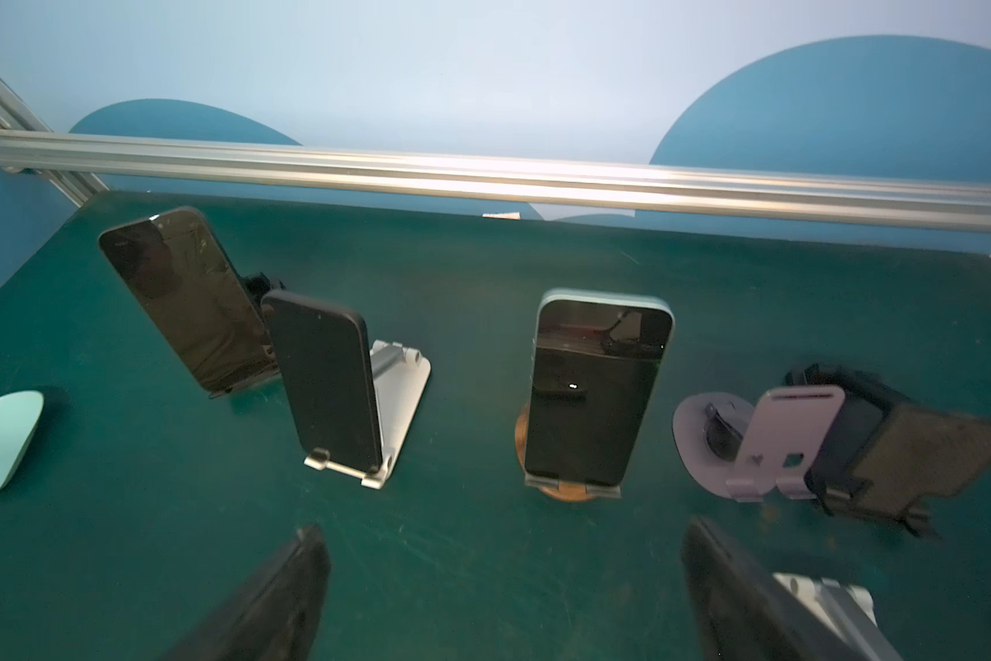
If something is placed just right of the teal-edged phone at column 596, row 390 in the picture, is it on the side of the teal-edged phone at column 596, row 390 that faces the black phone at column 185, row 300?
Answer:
no
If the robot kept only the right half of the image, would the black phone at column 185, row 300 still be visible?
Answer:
no
